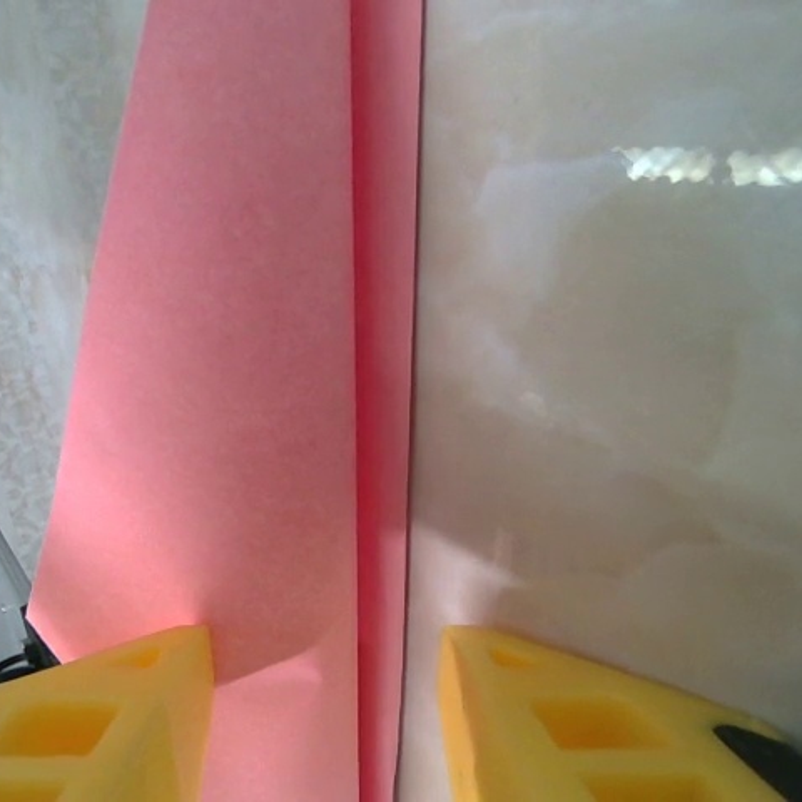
hand-frame displacement to the creased pink-red paper sheet at (243, 371): Left: 0.4 inches, then up: 1.5 inches, then forward: 0.5 inches
